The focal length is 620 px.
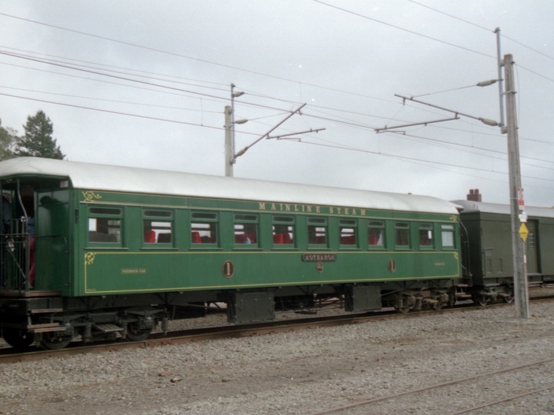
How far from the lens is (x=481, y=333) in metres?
13.7

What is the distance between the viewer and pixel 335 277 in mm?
15872

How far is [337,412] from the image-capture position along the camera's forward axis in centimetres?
703

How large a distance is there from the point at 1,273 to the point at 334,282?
26.6ft

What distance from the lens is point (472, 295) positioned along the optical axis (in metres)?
20.9

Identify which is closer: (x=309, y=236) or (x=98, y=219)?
(x=98, y=219)

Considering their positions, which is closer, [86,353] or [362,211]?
[86,353]

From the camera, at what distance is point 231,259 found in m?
13.5

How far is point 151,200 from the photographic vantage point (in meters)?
12.0

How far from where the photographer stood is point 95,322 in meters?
11.4

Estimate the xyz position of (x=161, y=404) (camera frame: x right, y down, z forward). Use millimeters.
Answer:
(-1401, 2388, 7410)

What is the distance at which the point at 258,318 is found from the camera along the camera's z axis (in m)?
14.2

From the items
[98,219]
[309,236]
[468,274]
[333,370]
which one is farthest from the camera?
[468,274]

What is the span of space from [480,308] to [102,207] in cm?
1284

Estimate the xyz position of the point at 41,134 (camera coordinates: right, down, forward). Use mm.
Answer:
(-18205, -5692, 47100)

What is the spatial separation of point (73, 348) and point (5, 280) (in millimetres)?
1817

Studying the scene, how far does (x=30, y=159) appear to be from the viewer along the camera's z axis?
11.1 metres

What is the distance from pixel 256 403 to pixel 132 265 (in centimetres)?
503

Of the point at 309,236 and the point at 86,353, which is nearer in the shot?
the point at 86,353

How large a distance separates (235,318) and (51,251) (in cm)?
446

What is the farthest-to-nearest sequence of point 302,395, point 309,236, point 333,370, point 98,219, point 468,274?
1. point 468,274
2. point 309,236
3. point 98,219
4. point 333,370
5. point 302,395

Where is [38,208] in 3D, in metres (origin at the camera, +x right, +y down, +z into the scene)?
(-4.50, 0.02, 11.48)

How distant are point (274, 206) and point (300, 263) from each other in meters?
1.61
